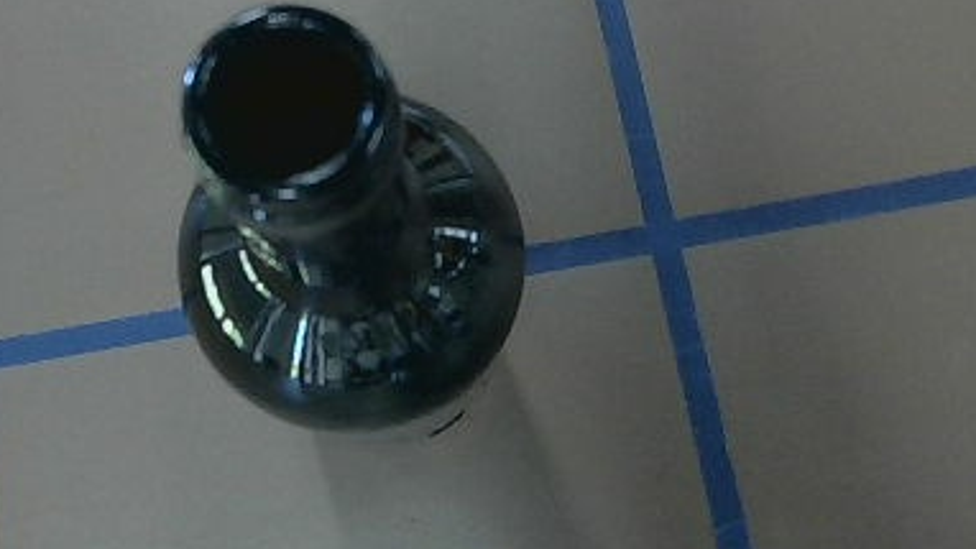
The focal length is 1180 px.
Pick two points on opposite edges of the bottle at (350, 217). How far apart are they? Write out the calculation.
True span ≈ 6.8 cm
Edge pixels: (185, 217), (517, 217)
Span in pixels = 517 − 185 = 332 px
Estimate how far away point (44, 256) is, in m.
0.409
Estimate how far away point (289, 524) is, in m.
0.379
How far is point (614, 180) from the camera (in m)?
0.398
